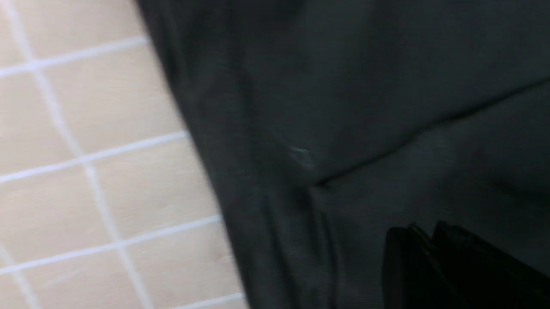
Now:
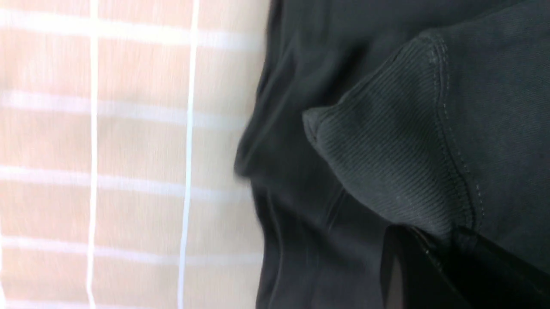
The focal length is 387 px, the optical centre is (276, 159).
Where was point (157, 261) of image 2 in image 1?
[3, 77]
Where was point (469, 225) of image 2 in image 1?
on the gripper
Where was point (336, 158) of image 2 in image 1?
moved
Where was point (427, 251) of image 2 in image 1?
on the gripper
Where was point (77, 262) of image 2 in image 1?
out of view
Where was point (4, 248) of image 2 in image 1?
out of view
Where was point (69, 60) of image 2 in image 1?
out of view
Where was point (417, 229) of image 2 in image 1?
on the gripper
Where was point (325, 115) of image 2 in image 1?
moved
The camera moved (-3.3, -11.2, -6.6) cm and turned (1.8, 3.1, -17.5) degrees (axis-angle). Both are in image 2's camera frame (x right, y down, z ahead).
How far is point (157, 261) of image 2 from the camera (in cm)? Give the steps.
In image 1: (3, 77)
Lens distortion: small
Without the rotation = (3, 77) rotated by (-1.8, -3.1, 17.5) degrees = (11, 3)
Parallax in y = 3 − 261 = -258 px
Pixels from centre = 3 − 159 = -156 px
Depth = (focal length × move down − pixels from centre × move ahead) ÷ parallax = (387 × (-11.2) − (-156) × (-6.6)) ÷ (-258) = (-4334.4 − 1029.6) ÷ (-258) = -5364 ÷ (-258) = 20.8 cm
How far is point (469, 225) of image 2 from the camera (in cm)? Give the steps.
In image 1: it moves with the camera, so can't triangulate
Depth ≈ 10.8 cm
